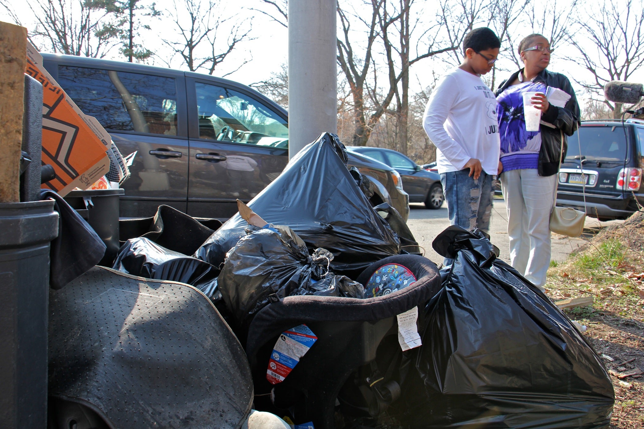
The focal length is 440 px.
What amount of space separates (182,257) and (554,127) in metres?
2.53

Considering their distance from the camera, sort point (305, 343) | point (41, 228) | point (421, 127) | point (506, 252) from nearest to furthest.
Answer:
point (41, 228), point (305, 343), point (506, 252), point (421, 127)

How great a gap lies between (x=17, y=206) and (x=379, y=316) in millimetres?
939

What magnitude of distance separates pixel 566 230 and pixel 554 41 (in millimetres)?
27198

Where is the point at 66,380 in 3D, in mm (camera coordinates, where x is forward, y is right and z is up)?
(1087, -637, -412)

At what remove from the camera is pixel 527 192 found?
9.70ft

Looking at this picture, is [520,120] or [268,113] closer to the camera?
[520,120]

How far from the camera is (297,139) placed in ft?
10.3

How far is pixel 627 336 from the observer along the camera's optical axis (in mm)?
2572

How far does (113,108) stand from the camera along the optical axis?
3.81 m

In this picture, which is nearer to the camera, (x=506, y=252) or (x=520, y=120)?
(x=520, y=120)

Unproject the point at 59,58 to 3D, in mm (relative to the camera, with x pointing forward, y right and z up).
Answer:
(3703, -2229, 1322)

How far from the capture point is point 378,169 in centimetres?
400

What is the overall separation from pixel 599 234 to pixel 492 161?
3.16m

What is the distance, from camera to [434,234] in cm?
654

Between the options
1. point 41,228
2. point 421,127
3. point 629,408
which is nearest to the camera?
point 41,228

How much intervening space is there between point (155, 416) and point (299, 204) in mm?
1188

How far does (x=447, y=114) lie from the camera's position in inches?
107

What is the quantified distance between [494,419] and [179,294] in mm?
1171

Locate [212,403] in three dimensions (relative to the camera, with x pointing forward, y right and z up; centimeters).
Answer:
(117, -29, -51)

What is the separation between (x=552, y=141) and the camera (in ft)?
9.50

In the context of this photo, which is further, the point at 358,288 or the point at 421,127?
the point at 421,127

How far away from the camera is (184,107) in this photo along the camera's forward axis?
12.9 feet
